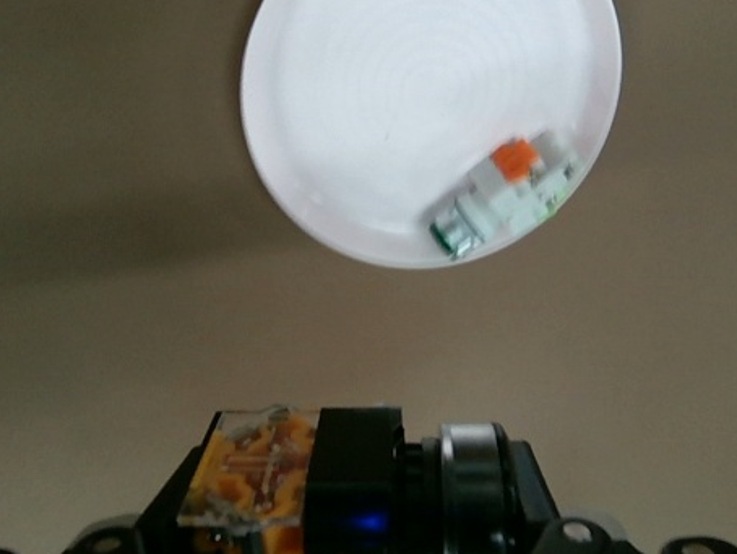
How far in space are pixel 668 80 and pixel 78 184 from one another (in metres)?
0.309

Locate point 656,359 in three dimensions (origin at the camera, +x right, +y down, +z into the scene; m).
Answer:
(0.204, 0.059, 0.438)

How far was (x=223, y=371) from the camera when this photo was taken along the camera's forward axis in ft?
1.273

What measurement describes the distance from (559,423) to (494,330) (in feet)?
0.362

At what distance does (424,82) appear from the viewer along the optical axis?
0.304 m

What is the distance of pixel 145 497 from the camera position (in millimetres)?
438

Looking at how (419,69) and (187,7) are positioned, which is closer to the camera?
(187,7)

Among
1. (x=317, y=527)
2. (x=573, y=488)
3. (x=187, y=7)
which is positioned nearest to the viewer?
(x=317, y=527)

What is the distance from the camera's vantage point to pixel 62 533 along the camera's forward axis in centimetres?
44.5

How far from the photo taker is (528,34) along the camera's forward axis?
0.973ft

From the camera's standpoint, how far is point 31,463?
406mm

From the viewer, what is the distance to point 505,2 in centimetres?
28.6

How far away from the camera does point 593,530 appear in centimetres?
11.1

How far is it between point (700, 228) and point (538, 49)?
168mm

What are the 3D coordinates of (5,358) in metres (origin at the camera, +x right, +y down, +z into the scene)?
(-0.202, 0.045, 0.361)

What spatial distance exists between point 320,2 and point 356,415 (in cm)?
20.5

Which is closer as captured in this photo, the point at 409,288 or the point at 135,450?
the point at 409,288

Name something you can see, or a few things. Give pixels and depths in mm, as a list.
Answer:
- plate (398,41): 291 mm
- orange switch (349,488): 122 mm
